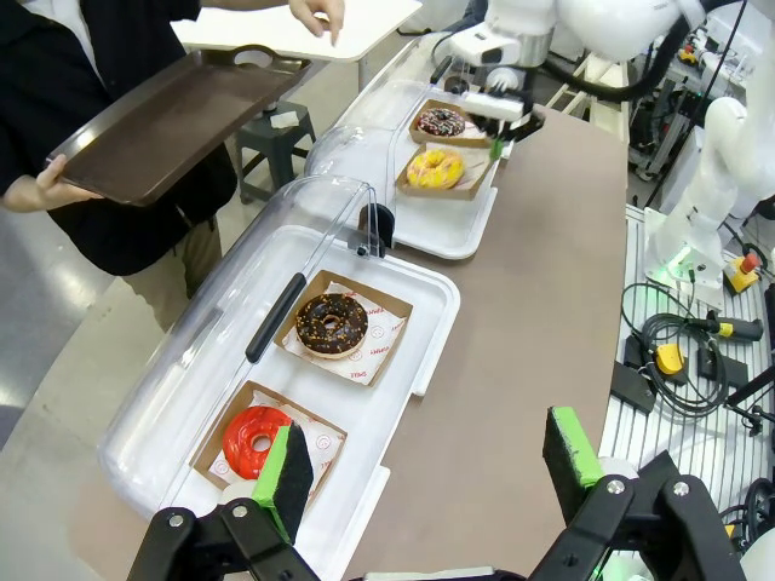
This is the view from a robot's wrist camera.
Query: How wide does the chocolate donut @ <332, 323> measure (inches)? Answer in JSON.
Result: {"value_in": 3.6}
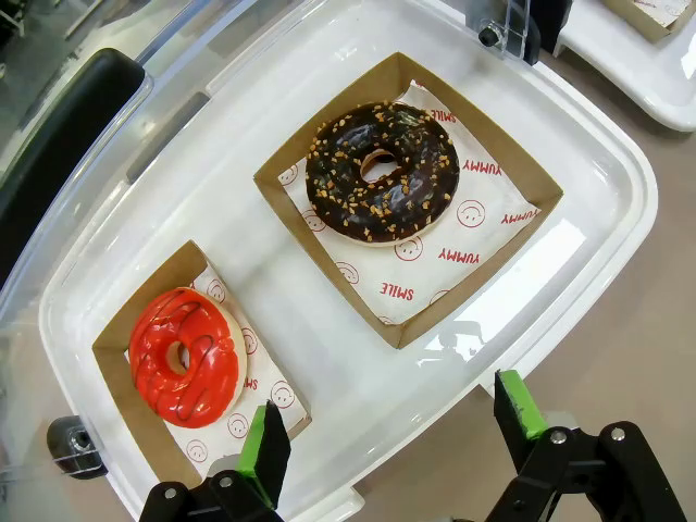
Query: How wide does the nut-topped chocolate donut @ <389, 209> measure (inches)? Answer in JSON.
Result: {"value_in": 3.6}
